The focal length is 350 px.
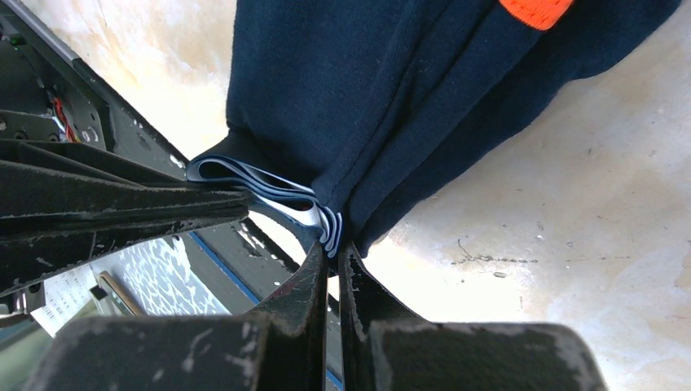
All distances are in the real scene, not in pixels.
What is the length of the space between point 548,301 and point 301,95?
0.380ft

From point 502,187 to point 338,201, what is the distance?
0.187 ft

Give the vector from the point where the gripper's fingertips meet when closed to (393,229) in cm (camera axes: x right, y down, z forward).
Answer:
(2.5, -0.7, 0.2)

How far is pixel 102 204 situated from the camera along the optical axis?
10.7 cm

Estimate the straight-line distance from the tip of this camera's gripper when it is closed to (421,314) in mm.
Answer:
55

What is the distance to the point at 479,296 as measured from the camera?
0.14 meters

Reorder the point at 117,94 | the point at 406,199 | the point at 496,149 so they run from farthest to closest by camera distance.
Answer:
1. the point at 117,94
2. the point at 406,199
3. the point at 496,149

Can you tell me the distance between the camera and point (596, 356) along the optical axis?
12.0cm

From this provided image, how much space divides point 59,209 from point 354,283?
8.7cm

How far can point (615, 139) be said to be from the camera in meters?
0.09

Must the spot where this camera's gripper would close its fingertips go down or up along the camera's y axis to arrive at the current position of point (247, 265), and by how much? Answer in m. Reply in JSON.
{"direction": "down", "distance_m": 0.029}

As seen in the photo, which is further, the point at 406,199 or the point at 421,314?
the point at 421,314

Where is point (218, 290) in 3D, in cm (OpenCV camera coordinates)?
(-10.8, 7.8, 29.7)

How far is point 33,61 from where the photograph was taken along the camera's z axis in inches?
11.35

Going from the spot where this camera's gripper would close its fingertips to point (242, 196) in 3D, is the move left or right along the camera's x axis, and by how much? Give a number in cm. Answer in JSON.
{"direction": "left", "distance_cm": 3.7}

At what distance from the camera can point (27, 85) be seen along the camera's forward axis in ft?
0.95

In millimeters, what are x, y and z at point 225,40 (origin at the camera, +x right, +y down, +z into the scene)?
(-55, -72, 160)

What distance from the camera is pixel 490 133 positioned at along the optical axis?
4.06 inches

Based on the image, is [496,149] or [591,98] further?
[496,149]

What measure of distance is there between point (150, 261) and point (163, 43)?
27.8 cm

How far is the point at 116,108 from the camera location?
0.878ft

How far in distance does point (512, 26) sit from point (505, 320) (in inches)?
4.20

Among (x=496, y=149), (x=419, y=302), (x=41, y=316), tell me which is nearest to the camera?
(x=496, y=149)

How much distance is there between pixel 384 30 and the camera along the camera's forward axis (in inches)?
4.13

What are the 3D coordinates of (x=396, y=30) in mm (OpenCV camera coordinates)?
(15, -48, 101)

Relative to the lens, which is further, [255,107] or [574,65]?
[255,107]

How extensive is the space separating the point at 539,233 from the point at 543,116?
38mm
